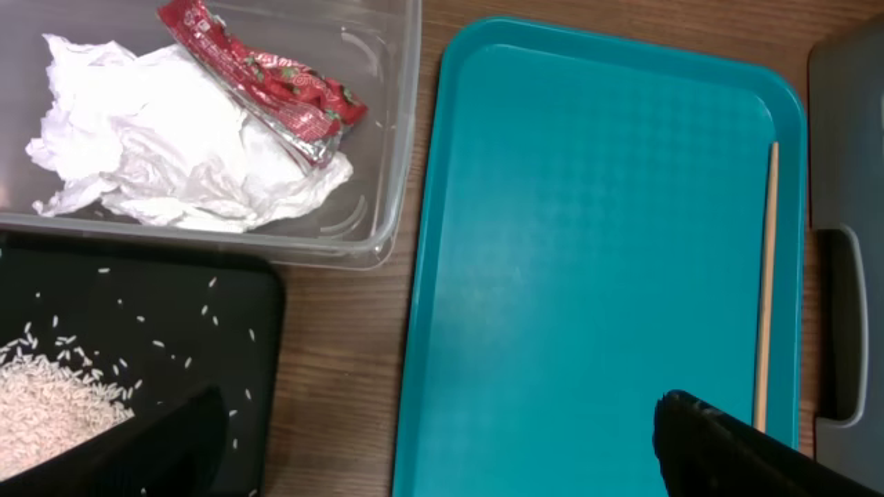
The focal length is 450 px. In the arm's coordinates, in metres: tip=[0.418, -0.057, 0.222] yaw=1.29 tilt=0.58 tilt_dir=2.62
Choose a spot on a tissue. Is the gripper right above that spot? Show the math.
Tissue: pixel (165, 138)
Going straight down, the gripper lands at: (390, 331)
Error right in the image ≈ -0.146 m
Error up in the image ≈ 0.122 m
Image right, in the arm's axes = (cos(yaw), sin(yaw)) = (cos(1.29), sin(1.29)) = (0.277, 0.961)
Image up, in the arm's axes = (-sin(yaw), cos(yaw)) = (-0.961, 0.277)
Move = error right × image right + error up × image up = -0.146 × (0.277, 0.961) + 0.122 × (-0.961, 0.277) = (-0.158, -0.107) m
Goal = tip + move = (0.418, -0.057) + (-0.158, -0.107) = (0.260, -0.164) m
Length of the move = √((-0.158)² + (-0.107)²) = 0.191 m
Lined up (within 0.02 m)? 0.191 ≥ 0.02, so no
